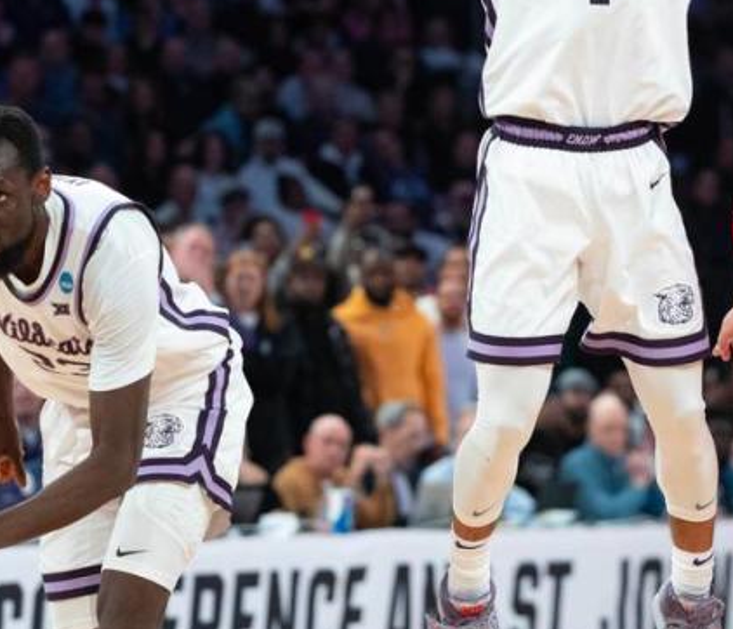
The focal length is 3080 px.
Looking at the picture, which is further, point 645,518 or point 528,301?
point 645,518

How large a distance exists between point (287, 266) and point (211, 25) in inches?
172

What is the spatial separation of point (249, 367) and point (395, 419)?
0.85m

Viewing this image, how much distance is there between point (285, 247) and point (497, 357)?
8686 millimetres

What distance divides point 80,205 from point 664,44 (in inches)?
68.1

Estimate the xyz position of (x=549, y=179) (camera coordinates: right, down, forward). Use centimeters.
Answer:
(50, -37, 836)

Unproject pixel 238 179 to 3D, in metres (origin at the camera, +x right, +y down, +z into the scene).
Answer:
(-0.77, -0.81, 18.62)

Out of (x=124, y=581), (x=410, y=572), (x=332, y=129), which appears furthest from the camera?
(x=332, y=129)

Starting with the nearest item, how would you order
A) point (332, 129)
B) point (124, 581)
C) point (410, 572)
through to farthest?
point (124, 581)
point (410, 572)
point (332, 129)

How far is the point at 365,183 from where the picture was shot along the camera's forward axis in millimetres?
19416

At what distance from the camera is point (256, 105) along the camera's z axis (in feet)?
63.3

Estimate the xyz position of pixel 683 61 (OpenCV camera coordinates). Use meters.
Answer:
(0.88, -0.70, 8.49)

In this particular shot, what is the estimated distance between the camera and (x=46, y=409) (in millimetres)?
8318

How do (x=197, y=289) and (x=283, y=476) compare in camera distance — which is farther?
(x=283, y=476)

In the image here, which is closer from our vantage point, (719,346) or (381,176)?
(719,346)

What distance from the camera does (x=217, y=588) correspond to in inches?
570

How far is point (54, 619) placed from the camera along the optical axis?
26.8 feet

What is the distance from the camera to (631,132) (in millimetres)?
8449

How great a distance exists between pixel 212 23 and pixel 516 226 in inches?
475

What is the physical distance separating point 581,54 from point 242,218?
927cm

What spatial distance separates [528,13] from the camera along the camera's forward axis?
8385mm

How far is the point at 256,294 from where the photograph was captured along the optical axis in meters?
15.5

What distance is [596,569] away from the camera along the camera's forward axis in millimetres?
15910
